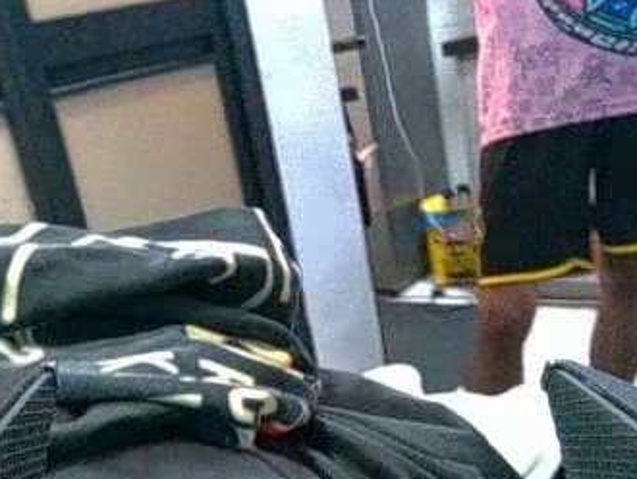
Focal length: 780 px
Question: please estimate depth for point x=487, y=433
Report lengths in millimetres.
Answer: It's roughly 326 millimetres from the lens.

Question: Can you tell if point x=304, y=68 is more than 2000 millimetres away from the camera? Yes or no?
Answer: No.

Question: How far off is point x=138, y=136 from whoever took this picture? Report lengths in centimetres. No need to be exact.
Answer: 94 centimetres.

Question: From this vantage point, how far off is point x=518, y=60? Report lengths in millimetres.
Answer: 1175 millimetres, roughly.

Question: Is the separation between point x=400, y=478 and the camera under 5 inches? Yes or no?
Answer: No.

